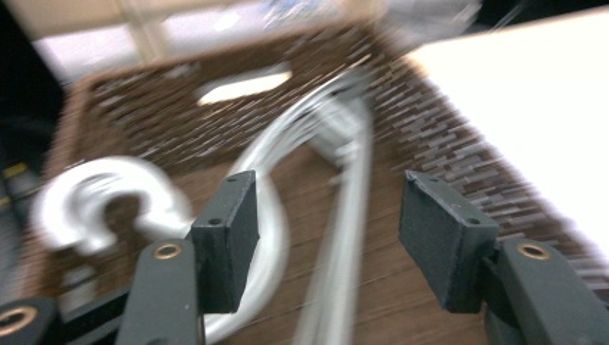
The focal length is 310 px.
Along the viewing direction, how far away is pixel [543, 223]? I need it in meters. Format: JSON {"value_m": 0.168}
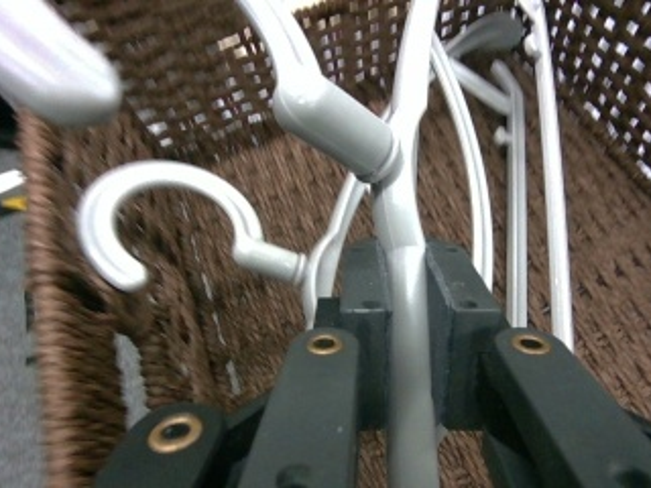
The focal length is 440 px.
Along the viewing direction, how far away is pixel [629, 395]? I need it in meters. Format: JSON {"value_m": 0.187}
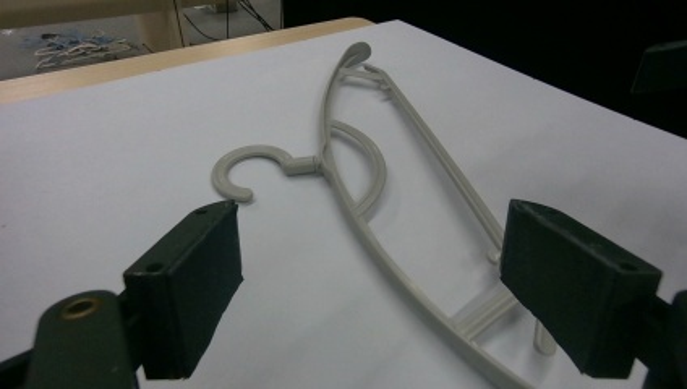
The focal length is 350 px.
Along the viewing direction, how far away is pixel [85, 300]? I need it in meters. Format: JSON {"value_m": 0.063}
